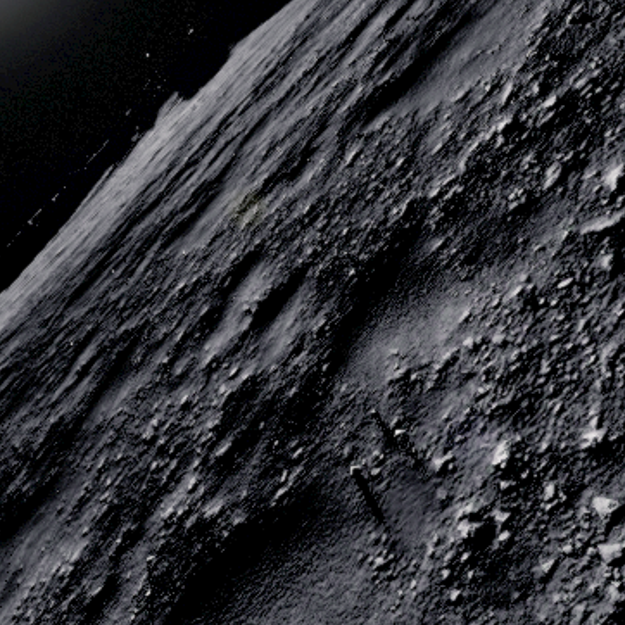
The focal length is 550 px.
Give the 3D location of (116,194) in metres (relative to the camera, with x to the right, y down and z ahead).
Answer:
(-6.27, -3.83, 18.15)

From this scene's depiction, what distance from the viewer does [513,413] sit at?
6.82ft

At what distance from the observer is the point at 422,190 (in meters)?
3.53

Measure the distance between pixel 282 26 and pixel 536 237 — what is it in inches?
537

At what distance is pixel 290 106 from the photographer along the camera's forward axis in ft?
24.9

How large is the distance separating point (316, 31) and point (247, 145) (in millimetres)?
2944

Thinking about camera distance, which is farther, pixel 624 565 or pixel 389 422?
pixel 389 422

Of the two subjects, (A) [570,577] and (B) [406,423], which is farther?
(B) [406,423]

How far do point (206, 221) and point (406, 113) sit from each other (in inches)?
140

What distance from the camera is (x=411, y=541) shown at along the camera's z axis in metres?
2.11

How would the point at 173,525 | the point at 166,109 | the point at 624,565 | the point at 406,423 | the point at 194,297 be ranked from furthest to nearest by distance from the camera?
the point at 166,109, the point at 194,297, the point at 173,525, the point at 406,423, the point at 624,565

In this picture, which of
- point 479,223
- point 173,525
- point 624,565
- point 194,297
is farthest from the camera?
point 194,297

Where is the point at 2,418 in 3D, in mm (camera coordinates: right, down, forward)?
(-5049, 1729, 9368)

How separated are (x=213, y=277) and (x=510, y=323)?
12.6 ft

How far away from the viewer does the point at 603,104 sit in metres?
2.67

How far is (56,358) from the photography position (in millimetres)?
9196

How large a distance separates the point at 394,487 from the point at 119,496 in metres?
2.87

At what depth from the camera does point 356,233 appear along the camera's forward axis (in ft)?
12.7

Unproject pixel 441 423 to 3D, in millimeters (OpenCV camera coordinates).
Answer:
(552, 471, 2326)

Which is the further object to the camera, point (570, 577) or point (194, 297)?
point (194, 297)

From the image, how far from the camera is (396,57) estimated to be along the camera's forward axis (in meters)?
5.42

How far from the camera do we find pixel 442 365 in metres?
2.51

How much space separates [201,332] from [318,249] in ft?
4.98
